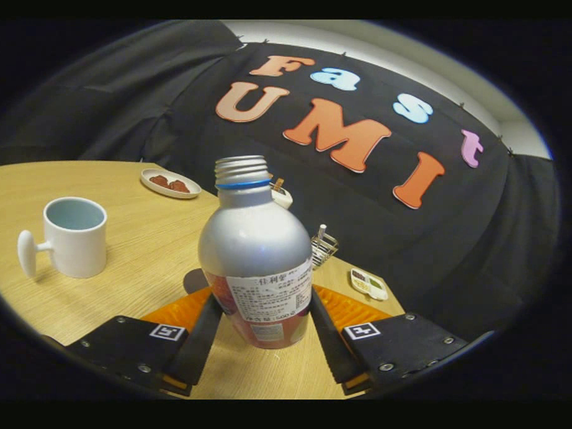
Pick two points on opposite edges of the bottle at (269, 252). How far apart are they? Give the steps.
True span ≈ 6.0 cm
Opposite edges: (198, 252), (311, 252)
Apparent span = 311 - 198 = 113 px
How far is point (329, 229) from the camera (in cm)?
82.9
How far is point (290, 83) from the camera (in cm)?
68.7
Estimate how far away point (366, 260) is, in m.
0.824
